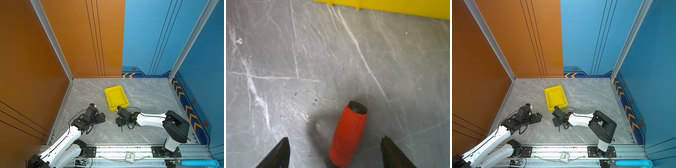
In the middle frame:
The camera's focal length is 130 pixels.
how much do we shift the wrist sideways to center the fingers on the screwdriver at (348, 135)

9 mm right

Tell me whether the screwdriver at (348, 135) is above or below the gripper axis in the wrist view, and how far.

8 mm up

